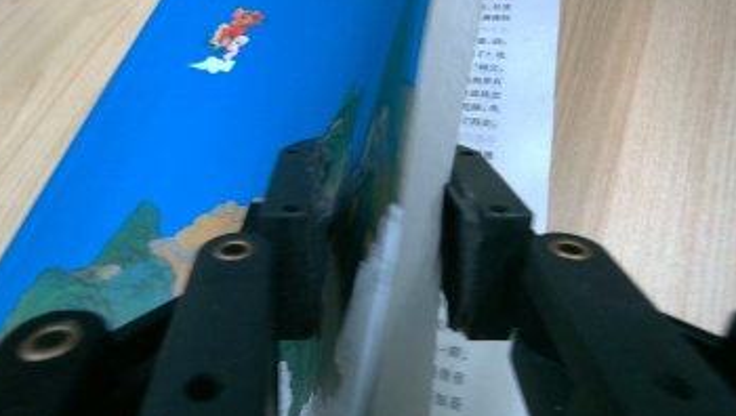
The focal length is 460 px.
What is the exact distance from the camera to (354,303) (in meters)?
0.08

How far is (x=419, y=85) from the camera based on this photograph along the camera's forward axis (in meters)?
0.09

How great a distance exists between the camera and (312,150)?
10.4cm

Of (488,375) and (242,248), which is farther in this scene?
(488,375)

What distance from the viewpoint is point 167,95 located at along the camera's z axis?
0.20 meters

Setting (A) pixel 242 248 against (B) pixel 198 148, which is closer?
(A) pixel 242 248

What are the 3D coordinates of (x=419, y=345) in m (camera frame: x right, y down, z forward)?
(0.009, 0.025, 0.085)

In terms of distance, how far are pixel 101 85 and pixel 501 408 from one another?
225 mm

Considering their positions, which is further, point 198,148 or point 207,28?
point 207,28

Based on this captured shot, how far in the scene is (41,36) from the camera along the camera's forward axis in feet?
0.79

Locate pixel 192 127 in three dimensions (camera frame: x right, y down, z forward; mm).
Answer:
(-75, -35, 191)

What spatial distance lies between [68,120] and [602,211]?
234mm

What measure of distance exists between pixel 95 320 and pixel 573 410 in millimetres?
64

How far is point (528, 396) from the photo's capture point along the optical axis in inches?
3.09

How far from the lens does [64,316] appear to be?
0.06m

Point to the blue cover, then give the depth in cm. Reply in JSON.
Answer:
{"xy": [217, 97], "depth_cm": 19.6}

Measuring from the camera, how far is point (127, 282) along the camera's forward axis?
0.518 ft

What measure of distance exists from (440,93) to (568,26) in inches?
5.49
